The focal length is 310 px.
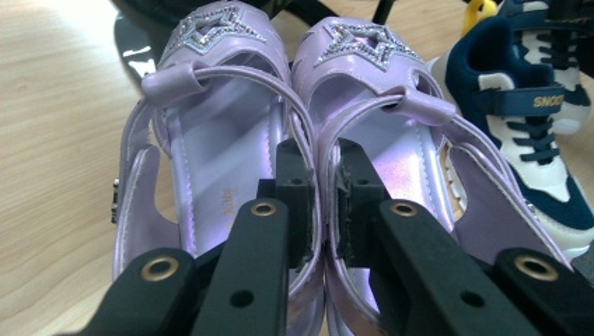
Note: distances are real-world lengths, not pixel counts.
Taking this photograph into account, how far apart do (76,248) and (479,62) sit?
1.158ft

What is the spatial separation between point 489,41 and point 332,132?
250 millimetres

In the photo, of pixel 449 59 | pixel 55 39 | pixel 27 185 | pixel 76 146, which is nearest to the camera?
pixel 27 185

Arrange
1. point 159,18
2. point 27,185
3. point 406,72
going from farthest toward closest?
point 27,185
point 159,18
point 406,72

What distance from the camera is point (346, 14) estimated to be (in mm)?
432

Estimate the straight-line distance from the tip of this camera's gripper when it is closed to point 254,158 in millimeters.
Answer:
37

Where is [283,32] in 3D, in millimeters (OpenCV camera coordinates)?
(-17, -169, 379)

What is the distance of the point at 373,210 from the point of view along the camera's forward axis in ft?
0.263

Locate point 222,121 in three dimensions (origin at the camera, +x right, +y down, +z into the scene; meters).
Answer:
(-0.033, -0.021, 0.136)

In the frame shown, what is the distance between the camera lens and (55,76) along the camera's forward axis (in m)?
0.278

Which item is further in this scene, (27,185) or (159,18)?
(27,185)

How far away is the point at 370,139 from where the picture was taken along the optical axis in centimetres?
12.7

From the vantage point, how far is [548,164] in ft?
0.784

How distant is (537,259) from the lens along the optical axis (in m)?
0.060

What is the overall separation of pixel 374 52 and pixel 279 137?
5.2 cm

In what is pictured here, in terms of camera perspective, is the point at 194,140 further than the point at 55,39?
No

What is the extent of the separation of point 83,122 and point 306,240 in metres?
0.256

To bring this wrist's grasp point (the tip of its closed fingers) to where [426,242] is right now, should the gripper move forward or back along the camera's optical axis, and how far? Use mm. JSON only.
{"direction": "back", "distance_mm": 44}

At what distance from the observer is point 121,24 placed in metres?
0.316

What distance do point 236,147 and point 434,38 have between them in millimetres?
417

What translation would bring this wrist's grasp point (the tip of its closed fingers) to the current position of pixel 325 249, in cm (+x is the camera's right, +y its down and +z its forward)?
(0.4, 3.0, -1.5)

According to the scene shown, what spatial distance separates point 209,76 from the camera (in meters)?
0.098

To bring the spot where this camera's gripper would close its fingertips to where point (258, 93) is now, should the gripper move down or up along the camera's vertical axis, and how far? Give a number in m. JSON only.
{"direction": "up", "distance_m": 0.028}

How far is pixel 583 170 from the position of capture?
12.92 inches

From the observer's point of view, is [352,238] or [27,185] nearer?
[352,238]

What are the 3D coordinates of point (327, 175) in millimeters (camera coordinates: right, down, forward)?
(10, 2, 98)

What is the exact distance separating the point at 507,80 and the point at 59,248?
34.3 centimetres
